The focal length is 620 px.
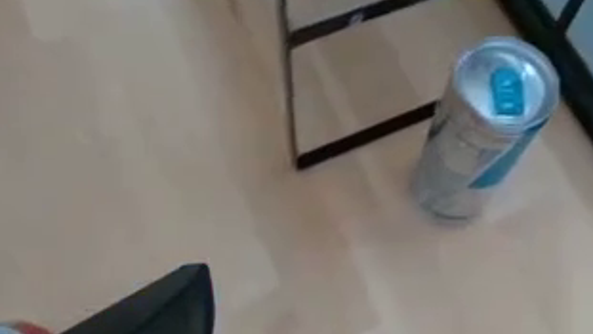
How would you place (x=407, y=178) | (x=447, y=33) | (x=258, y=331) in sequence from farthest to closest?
(x=447, y=33)
(x=407, y=178)
(x=258, y=331)

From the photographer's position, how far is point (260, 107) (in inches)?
17.60

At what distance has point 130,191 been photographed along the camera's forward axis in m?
0.42

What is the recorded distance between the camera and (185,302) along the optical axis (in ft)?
0.30

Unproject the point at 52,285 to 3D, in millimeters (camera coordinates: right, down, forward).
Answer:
(-149, 73, 396)

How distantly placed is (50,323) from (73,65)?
7.25 inches

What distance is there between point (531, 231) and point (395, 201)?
0.307 ft

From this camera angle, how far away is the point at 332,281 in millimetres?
393

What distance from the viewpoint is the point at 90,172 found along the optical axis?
0.43 m

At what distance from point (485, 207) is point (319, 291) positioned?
0.406 feet

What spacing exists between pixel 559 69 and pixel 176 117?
0.924 ft

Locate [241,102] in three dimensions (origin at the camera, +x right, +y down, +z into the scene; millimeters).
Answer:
(-38, -46, 450)

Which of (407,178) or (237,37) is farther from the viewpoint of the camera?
(237,37)

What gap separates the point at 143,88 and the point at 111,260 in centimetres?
12.6

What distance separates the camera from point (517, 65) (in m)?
0.30

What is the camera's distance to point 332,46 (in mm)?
469

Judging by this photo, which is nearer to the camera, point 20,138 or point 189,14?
point 20,138

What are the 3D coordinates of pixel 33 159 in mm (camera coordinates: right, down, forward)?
(-174, -5, 433)

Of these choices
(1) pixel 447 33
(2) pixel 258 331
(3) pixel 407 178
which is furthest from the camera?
(1) pixel 447 33

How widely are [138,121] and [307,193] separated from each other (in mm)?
129

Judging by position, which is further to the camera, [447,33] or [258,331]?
[447,33]

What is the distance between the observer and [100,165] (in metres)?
0.43

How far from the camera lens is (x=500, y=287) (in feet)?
1.27
